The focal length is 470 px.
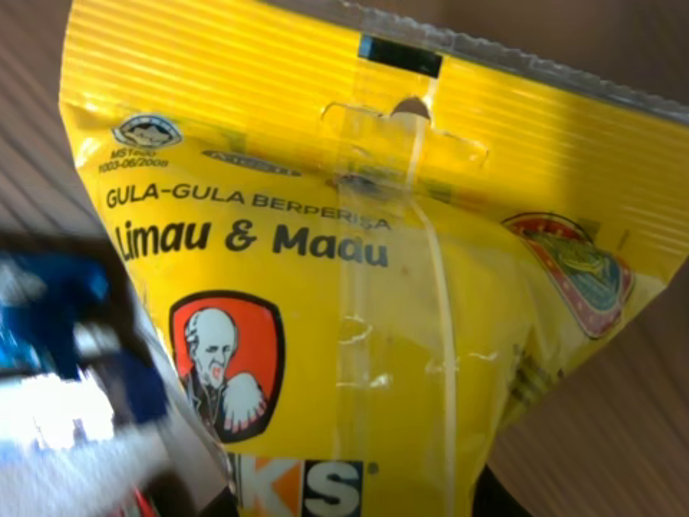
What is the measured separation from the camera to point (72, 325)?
194 mm

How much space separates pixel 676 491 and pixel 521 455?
0.276 feet

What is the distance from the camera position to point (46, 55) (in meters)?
0.20

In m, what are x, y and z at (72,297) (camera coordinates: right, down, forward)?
(-0.110, 0.016, 0.192)

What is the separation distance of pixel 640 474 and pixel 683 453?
2.4cm

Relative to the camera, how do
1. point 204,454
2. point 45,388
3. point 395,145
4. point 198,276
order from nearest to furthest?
point 198,276, point 395,145, point 45,388, point 204,454

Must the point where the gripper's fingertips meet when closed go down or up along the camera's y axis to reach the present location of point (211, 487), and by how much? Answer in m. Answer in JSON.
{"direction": "down", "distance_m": 0.075}

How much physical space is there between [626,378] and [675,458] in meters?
0.05

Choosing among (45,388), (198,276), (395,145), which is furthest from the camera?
(45,388)

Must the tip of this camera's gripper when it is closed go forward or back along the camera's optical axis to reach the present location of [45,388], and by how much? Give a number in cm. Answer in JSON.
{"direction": "forward", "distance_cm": 10.5}

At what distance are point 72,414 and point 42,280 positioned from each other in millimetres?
61

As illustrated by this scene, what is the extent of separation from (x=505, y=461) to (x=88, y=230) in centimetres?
22.3

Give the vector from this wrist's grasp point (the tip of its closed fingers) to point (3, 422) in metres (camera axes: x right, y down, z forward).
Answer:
(-0.147, 0.036, 0.105)

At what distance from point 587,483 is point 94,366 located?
23.9cm

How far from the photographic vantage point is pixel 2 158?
0.676ft

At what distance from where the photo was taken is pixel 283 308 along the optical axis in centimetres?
6.2

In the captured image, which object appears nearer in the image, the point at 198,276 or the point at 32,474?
the point at 198,276

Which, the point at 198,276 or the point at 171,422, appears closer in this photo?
the point at 198,276

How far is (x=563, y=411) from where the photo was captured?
22.2 cm

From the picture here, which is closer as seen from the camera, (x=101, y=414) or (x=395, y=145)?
(x=395, y=145)

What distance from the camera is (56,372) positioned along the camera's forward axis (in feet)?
0.60

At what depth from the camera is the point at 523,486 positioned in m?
0.23

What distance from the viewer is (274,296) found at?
0.06 metres

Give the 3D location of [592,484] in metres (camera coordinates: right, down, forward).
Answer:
(0.124, 0.113, 0.226)

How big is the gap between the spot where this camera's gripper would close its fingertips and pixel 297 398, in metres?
0.04

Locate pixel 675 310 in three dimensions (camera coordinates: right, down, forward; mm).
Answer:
(160, 25, 218)

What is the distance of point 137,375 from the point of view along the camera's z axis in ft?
0.69
